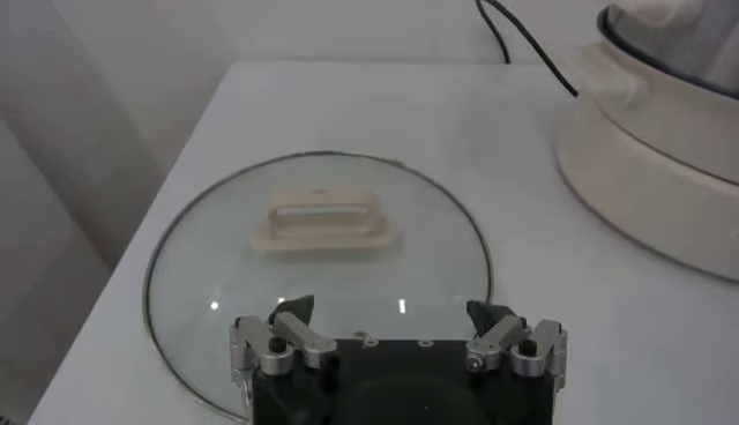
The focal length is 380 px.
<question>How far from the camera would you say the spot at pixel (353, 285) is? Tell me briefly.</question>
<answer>308 millimeters or so.</answer>
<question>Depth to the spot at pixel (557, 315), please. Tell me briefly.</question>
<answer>Maybe 304 millimeters.</answer>
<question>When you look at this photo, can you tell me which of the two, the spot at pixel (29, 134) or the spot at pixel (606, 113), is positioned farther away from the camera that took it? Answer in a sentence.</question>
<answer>It would be the spot at pixel (29, 134).</answer>
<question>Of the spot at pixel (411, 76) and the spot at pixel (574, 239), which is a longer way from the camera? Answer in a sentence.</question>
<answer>The more distant is the spot at pixel (411, 76).</answer>
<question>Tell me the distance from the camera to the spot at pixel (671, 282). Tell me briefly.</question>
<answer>332 millimeters from the camera.</answer>
